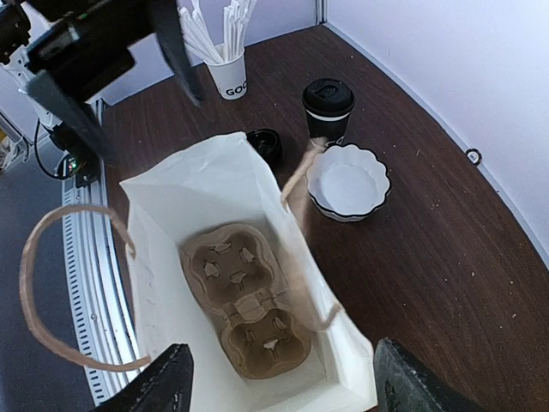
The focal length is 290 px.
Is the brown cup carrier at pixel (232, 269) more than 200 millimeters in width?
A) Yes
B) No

B

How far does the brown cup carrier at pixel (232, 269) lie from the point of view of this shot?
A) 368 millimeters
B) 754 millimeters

A

